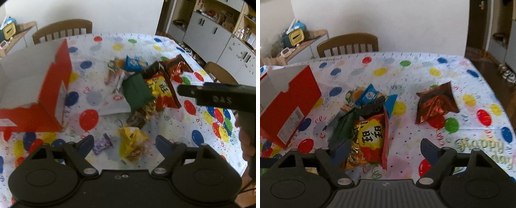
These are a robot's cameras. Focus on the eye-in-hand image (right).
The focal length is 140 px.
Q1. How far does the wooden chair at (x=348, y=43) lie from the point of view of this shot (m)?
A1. ~0.824 metres.

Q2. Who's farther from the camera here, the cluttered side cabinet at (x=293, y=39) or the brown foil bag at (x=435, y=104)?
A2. The cluttered side cabinet.

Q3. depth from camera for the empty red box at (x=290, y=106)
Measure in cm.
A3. ~27.1 centimetres.

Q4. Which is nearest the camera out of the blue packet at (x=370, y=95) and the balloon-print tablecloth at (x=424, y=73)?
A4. The blue packet.

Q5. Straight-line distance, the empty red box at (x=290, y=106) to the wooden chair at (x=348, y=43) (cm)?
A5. ~68.5 centimetres.

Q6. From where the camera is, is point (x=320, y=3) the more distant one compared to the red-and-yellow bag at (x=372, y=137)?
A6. Yes.

